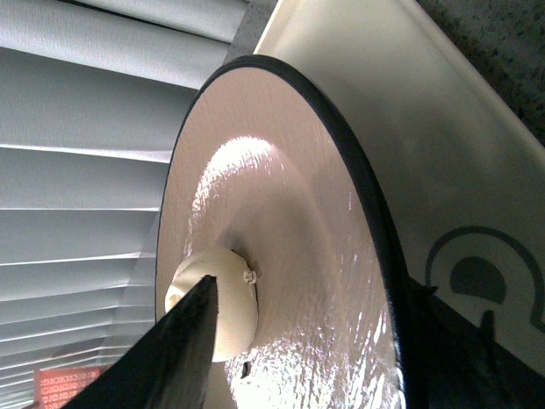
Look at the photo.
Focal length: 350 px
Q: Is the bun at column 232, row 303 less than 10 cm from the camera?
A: Nope.
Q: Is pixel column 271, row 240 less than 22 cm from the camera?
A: Yep.
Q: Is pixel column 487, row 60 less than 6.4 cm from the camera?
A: Nope.
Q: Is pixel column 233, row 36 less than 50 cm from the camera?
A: Yep.
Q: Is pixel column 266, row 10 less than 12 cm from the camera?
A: Nope.
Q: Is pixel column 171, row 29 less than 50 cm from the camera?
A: Yep.
